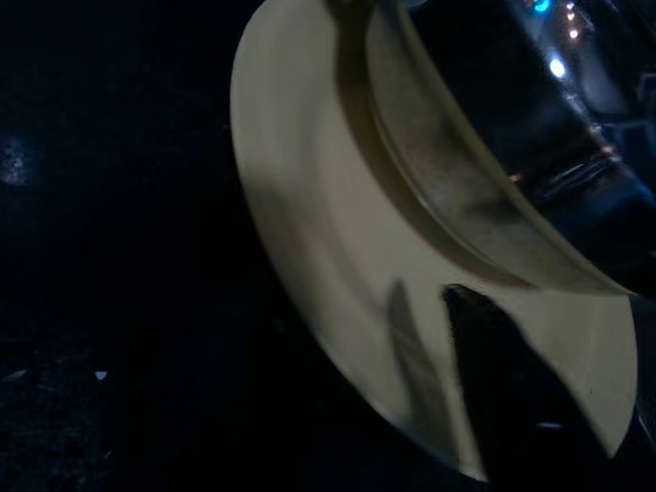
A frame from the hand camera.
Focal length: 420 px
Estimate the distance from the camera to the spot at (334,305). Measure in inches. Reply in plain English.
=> The spot at (334,305) sits 4.1 inches from the camera.
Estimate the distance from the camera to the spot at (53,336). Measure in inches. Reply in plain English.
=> The spot at (53,336) sits 3.2 inches from the camera.
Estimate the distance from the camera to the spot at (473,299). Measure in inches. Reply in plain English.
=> The spot at (473,299) sits 3.8 inches from the camera.
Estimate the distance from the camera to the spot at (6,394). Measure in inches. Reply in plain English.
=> The spot at (6,394) sits 3.0 inches from the camera.
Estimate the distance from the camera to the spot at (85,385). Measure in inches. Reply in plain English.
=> The spot at (85,385) sits 3.2 inches from the camera.
